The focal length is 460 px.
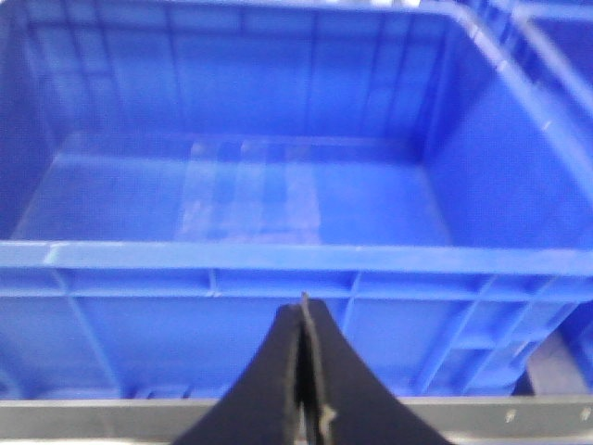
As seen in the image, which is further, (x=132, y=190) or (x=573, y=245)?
(x=132, y=190)

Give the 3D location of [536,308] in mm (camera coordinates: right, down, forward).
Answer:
(132, 52, 249)

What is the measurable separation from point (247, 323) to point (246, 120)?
312 mm

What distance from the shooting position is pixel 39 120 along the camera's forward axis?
455 millimetres

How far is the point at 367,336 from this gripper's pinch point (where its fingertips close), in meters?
0.151

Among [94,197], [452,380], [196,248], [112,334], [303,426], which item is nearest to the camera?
[303,426]

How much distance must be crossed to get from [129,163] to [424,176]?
31.9 centimetres

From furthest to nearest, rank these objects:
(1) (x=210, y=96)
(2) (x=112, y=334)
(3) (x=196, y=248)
(1) (x=210, y=96)
(2) (x=112, y=334)
(3) (x=196, y=248)

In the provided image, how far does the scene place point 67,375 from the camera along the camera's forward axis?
28.0 centimetres

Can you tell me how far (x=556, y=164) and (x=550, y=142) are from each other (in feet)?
0.052

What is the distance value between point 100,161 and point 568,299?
0.439 metres

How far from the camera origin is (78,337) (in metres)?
0.249

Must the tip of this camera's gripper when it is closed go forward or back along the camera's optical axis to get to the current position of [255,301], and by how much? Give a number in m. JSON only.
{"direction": "forward", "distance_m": 0.116}

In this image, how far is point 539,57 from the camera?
38.0 cm

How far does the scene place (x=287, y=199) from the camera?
47.0cm

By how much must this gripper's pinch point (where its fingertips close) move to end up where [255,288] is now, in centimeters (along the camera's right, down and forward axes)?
(-2.2, 0.5, 10.5)

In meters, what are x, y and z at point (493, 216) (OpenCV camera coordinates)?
(0.155, 0.004, 0.356)

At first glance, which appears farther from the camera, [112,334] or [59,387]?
[59,387]

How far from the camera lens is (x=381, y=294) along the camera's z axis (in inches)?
8.81

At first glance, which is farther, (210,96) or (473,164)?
(210,96)

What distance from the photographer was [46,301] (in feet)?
0.731

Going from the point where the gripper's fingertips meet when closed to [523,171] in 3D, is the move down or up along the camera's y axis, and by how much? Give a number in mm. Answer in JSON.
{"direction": "up", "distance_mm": 60}

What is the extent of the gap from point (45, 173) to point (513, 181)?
1.413 feet

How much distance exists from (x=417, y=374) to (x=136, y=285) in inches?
7.35

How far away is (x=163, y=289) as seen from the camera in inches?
8.63

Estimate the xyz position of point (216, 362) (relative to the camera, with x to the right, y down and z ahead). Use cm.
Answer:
(-4.7, 9.1, 27.8)

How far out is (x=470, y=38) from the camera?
40.1cm
